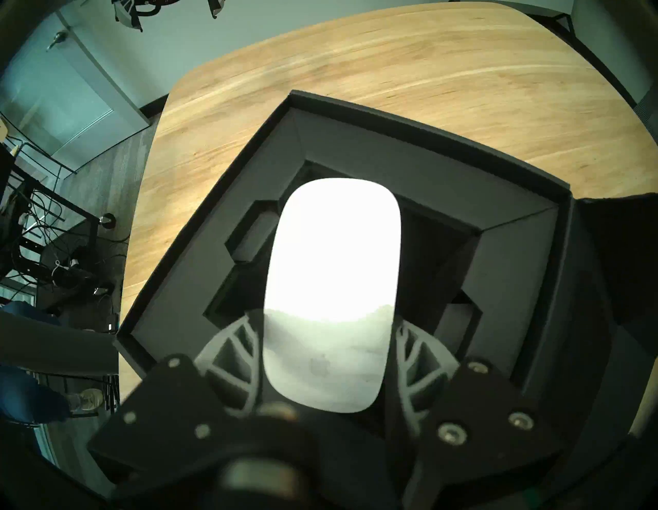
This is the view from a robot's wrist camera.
Depth estimate for the point at (x=274, y=14), please. Reply in plain English.
=> The depth of the point at (x=274, y=14) is 124.1 centimetres.
Camera distance of the white mouse near (x=332, y=271)? Reply in plain English.
=> The camera sees the white mouse near (x=332, y=271) at a depth of 10.9 centimetres.
Say the depth of the point at (x=182, y=318). Reply in plain English.
=> The scene depth at the point at (x=182, y=318) is 14.6 centimetres.
